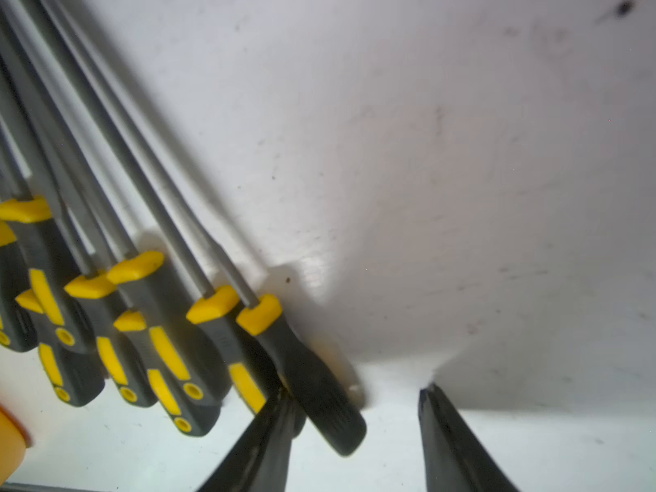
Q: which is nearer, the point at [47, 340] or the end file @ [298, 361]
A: The end file @ [298, 361].
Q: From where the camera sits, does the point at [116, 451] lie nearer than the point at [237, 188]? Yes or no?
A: No.
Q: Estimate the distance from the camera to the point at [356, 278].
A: Around 3.3 inches.
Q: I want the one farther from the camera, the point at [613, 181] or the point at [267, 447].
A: The point at [267, 447].
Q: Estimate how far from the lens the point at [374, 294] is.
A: Around 3.3 inches.
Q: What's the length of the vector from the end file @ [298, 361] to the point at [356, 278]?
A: Around 1.4 inches.
